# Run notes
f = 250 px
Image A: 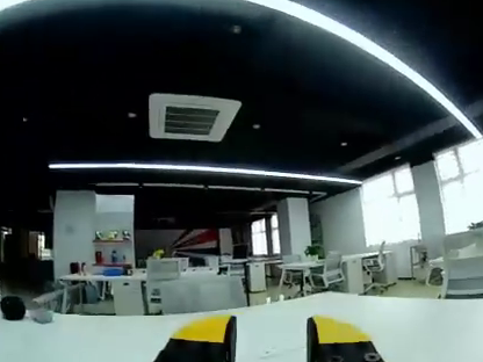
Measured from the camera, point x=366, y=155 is 411 cm away.
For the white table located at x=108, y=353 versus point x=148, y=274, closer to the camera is the white table located at x=108, y=353.
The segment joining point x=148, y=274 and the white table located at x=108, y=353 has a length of 246 cm.
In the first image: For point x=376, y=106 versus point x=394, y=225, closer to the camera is point x=376, y=106.
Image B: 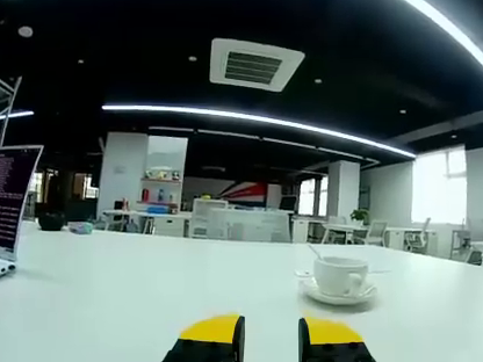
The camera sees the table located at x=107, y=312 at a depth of 26 cm.
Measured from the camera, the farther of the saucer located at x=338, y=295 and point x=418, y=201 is point x=418, y=201.
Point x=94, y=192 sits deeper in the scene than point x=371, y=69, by 239 cm.
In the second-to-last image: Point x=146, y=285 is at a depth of 267 cm.
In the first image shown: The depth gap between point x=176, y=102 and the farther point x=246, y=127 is 86 cm.
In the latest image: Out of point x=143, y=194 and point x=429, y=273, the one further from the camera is point x=143, y=194.
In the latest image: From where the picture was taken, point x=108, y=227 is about 328 cm away.
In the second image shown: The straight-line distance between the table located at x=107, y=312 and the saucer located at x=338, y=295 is 35 cm.
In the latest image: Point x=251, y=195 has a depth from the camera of 524 cm.
